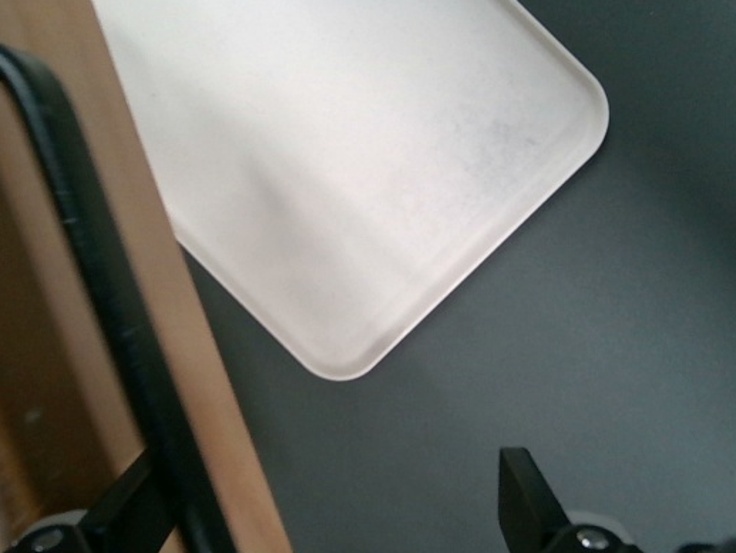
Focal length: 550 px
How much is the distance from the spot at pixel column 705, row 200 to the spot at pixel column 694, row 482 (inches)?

7.5 in or so.

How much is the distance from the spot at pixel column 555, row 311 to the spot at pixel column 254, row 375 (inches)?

8.6 in or so.

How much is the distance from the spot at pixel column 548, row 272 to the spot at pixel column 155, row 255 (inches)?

10.5 in or so.

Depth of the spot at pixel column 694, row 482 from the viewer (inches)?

It's 14.6 in away.

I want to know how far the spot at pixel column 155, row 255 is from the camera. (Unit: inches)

6.7 in, roughly.

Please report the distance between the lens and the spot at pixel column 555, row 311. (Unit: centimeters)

The spot at pixel column 555, row 311 sits about 36.6 cm away.

